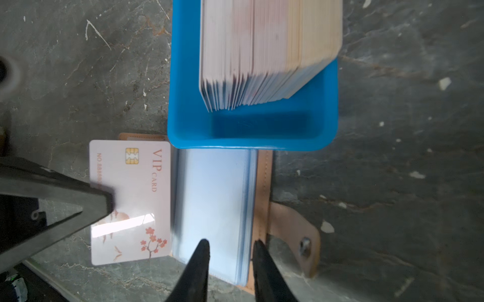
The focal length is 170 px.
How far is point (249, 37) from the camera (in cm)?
8.2
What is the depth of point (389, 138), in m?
0.10
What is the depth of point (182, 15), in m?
0.11
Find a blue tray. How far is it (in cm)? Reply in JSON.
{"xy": [251, 125], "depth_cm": 13.2}
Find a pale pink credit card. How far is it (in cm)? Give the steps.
Location: (131, 201)
Opposite edges: (131, 141), (131, 260)
Span in the image = 260 - 141 = 119 px
Real span ~ 8.4 cm
Distance = focal length * real span / span in the image = 170 * 8.4 / 119 = 12.0 cm
